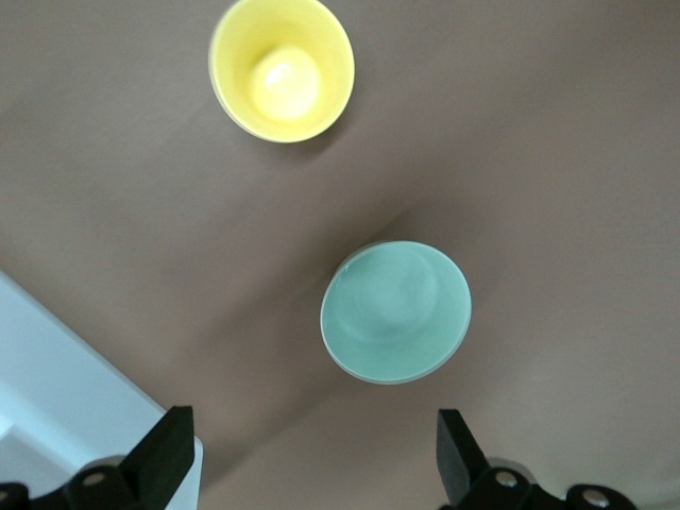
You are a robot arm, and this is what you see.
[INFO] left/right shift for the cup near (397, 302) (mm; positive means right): 58
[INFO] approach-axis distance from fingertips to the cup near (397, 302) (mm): 202
